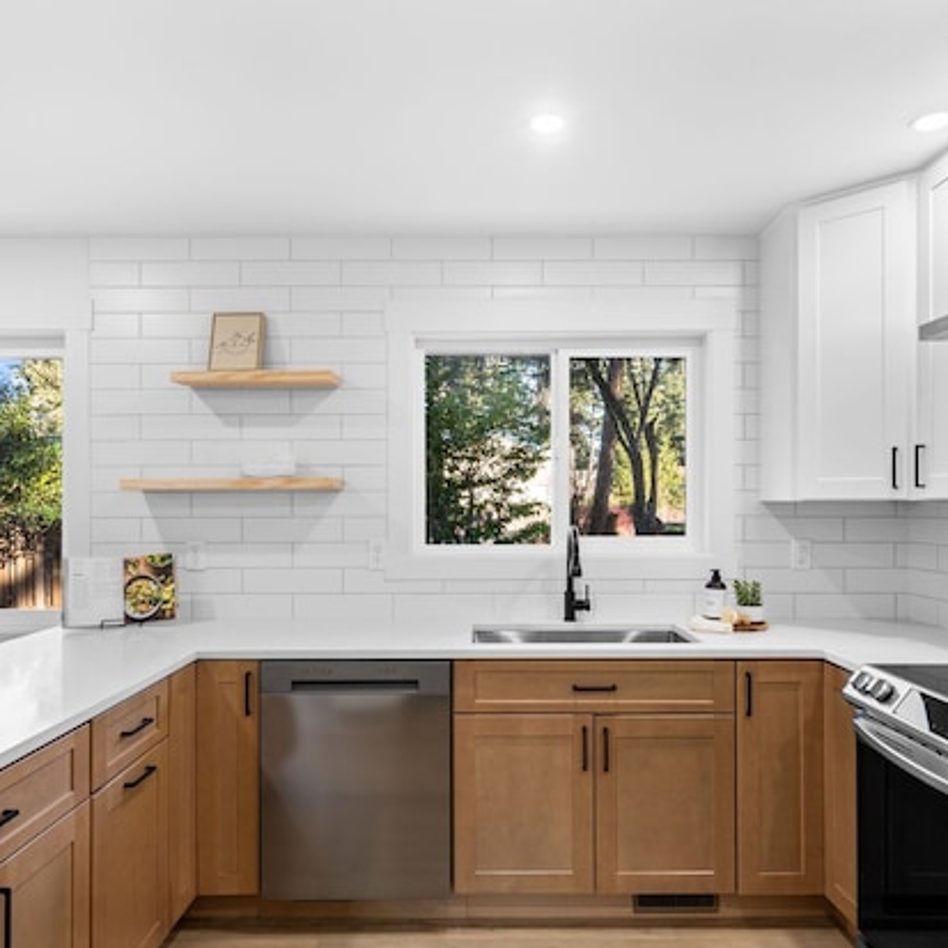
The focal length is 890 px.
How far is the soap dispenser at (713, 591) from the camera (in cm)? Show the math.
Endpoints: (714, 568), (712, 619)
Real span: about 18.5 cm
Span in the image = sqrt((714 - 712)^2 + (619 - 568)^2) = 51 px
Distance = focal length * real span / span in the image = 890 * 18.5 / 51 = 322.8 cm
